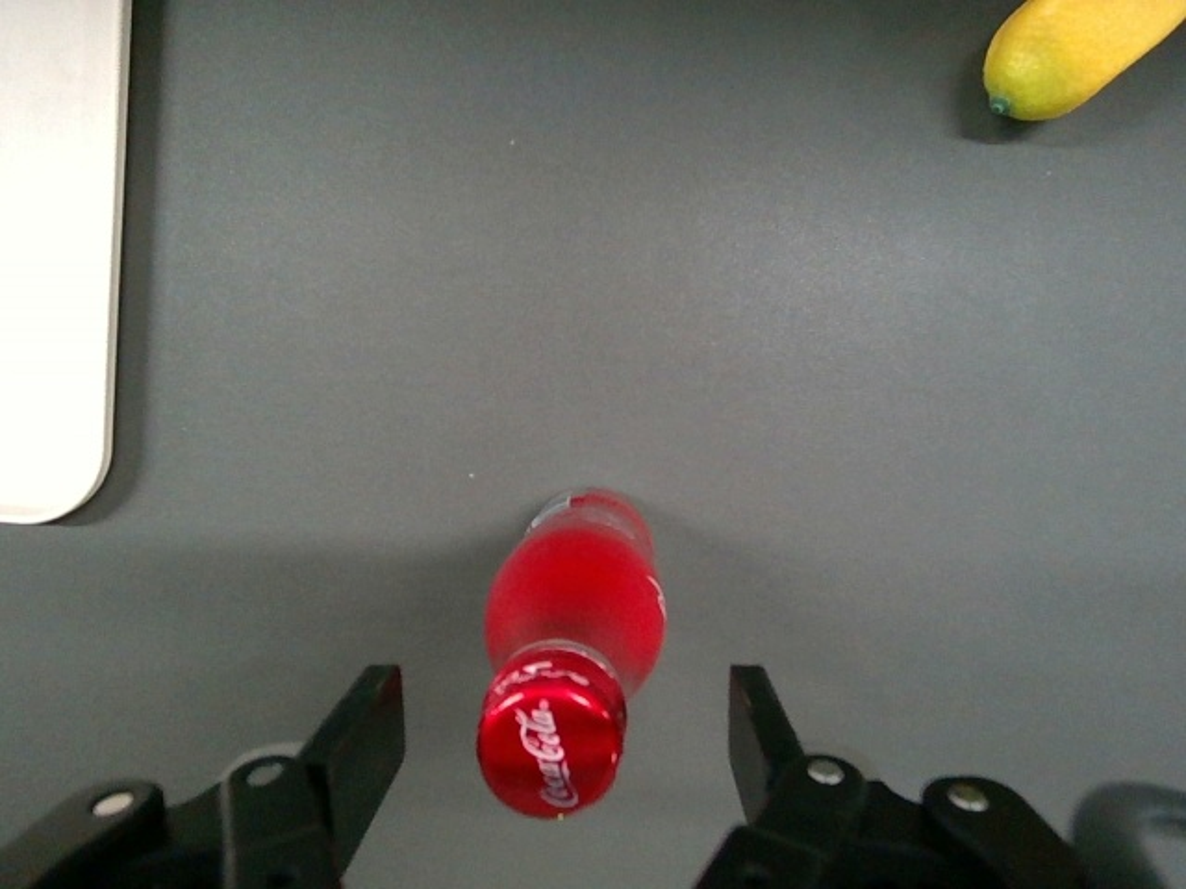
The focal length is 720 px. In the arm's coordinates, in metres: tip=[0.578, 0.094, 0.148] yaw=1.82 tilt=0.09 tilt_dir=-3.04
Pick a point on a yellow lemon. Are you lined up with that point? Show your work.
Yellow lemon: pixel (1085, 52)
Spot straight below the gripper: (556, 690)
Offset right in the image ≈ 0.192 m
Offset up in the image ≈ 0.188 m
Image right, in the arm's axes = (cos(yaw), sin(yaw)) = (cos(1.82), sin(1.82)) = (-0.247, 0.969)
Image up, in the arm's axes = (-sin(yaw), cos(yaw)) = (-0.969, -0.247)
Move = offset right × image right + offset up × image up = 0.192 × (-0.247, 0.969) + 0.188 × (-0.969, -0.247) = (-0.230, 0.140) m
New position = tip + move = (0.578, 0.094) + (-0.230, 0.140) = (0.348, 0.234) m
Length of the move = √((-0.230)² + 0.140²) = 0.269 m
Lined up (within 0.02 m)? 0.269 ≥ 0.02, so no
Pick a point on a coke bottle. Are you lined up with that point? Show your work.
Coke bottle: pixel (569, 649)
Spot straight below the gripper: (556, 690)
Offset right in the image ≈ 0.004 m
Offset up in the image ≈ 0.017 m
Image right, in the arm's axes = (cos(yaw), sin(yaw)) = (cos(1.82), sin(1.82)) = (-0.247, 0.969)
Image up, in the arm's axes = (-sin(yaw), cos(yaw)) = (-0.969, -0.247)
Move = offset right × image right + offset up × image up = 0.004 × (-0.247, 0.969) + 0.017 × (-0.969, -0.247) = (-0.017, 0.000) m
New position = tip + move = (0.578, 0.094) + (-0.017, 0.000) = (0.561, 0.094) m
Length of the move = √((-0.017)² + 0.000²) = 0.017 m
Lined up (within 0.02 m)? 0.017 < 0.02, so yes
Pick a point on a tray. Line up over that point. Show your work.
Tray: pixel (58, 260)
Spot straight below the gripper: (556, 690)
Offset right in the image ≈ -0.217 m
Offset up in the image ≈ 0.132 m
Image right, in the arm's axes = (cos(yaw), sin(yaw)) = (cos(1.82), sin(1.82)) = (-0.247, 0.969)
Image up, in the arm's axes = (-sin(yaw), cos(yaw)) = (-0.969, -0.247)
Move = offset right × image right + offset up × image up = -0.217 × (-0.247, 0.969) + 0.132 × (-0.969, -0.247) = (-0.074, -0.243) m
New position = tip + move = (0.578, 0.094) + (-0.074, -0.243) = (0.504, -0.149) m
Length of the move = √((-0.074)² + (-0.243)²) = 0.254 m
Lined up before the move (within 0.02 m)? 0.254 ≥ 0.02, so no
